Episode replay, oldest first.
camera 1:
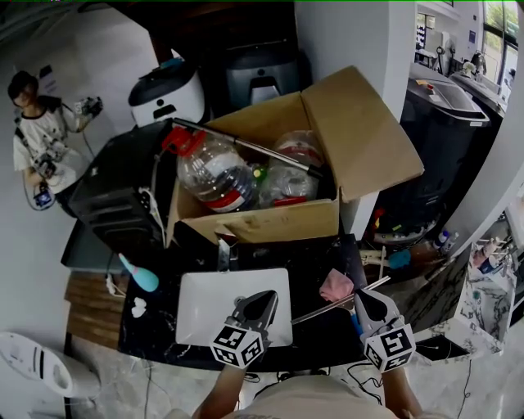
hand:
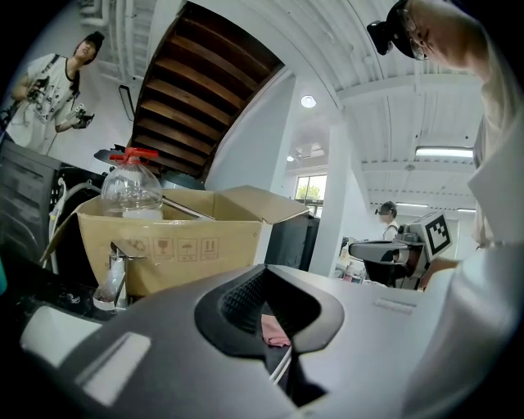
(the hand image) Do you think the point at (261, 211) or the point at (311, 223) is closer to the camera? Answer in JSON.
{"value": "point at (261, 211)"}
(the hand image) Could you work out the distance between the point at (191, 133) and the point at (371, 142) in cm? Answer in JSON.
{"value_cm": 294.7}
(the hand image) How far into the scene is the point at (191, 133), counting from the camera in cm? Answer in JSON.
{"value_cm": 142.8}
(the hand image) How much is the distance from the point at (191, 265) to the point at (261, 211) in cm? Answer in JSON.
{"value_cm": 30.4}
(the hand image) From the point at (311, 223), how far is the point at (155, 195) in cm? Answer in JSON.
{"value_cm": 147.8}
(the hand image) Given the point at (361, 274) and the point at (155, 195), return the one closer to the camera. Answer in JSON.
{"value": "point at (155, 195)"}
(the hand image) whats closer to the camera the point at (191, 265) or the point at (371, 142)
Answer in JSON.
{"value": "point at (191, 265)"}
